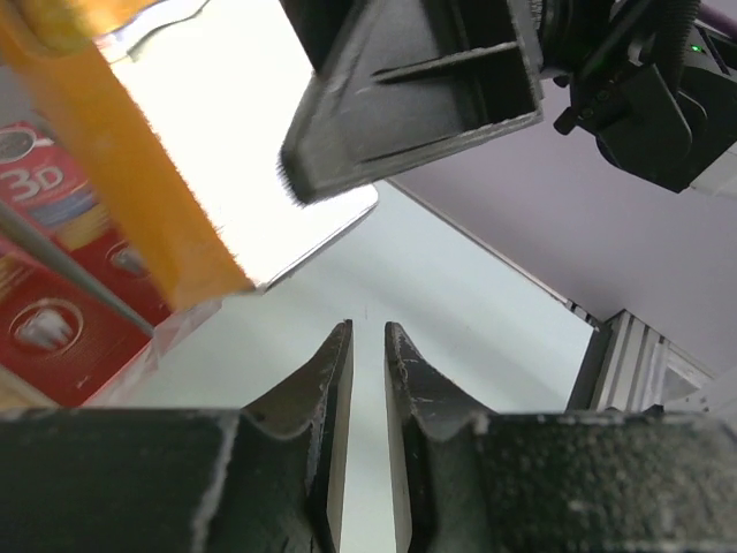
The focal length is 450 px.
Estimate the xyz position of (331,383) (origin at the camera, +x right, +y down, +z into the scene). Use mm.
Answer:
(-8, 23, 92)

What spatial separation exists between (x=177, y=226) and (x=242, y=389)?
17.76 inches

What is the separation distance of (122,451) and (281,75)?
3.52 inches

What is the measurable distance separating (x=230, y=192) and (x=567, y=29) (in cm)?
17.3

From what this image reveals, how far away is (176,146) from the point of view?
86 millimetres

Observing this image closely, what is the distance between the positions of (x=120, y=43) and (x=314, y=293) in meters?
0.545

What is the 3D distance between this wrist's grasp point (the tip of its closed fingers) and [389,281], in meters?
0.526

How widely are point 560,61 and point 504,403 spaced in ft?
1.637

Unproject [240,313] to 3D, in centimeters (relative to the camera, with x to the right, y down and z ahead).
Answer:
(-16.6, 5.2, 56.6)

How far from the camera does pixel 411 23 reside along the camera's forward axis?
0.117 m

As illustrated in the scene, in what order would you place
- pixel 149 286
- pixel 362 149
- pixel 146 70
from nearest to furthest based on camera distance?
1. pixel 146 70
2. pixel 362 149
3. pixel 149 286

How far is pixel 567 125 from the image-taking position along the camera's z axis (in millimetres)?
225

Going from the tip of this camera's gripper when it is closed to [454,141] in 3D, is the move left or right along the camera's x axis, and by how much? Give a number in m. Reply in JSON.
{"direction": "right", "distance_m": 0.025}

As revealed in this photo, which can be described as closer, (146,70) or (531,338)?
(146,70)

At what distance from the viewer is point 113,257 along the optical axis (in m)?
0.285

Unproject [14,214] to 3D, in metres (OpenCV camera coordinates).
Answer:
(-0.231, -0.037, 0.286)

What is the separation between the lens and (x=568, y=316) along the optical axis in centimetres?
74.4

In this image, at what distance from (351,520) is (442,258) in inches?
16.54

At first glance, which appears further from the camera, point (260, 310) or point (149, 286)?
point (260, 310)

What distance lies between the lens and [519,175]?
29.42 inches

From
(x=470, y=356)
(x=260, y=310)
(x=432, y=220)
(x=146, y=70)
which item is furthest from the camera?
(x=432, y=220)

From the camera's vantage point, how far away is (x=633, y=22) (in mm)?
197

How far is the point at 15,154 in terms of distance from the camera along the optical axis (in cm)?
31.1

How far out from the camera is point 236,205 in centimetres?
9.1

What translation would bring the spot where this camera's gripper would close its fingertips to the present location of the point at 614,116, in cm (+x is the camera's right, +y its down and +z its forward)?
(11.5, -9.0, 5.5)

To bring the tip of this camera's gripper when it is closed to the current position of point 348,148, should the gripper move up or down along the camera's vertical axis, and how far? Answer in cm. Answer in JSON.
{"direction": "up", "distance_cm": 4.6}

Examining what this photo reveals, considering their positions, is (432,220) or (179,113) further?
(432,220)
